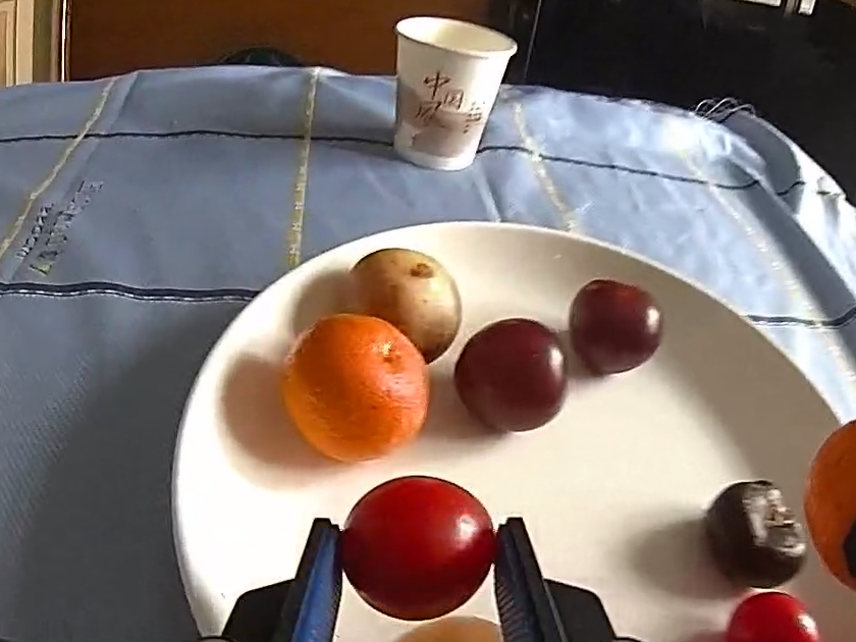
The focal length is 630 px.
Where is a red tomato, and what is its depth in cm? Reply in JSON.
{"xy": [416, 547], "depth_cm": 11.2}
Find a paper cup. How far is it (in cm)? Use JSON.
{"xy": [450, 64], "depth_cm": 32.4}
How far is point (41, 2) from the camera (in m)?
0.807
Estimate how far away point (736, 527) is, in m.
0.188
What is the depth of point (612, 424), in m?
0.243
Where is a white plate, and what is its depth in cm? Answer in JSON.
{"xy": [614, 483], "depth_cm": 22.4}
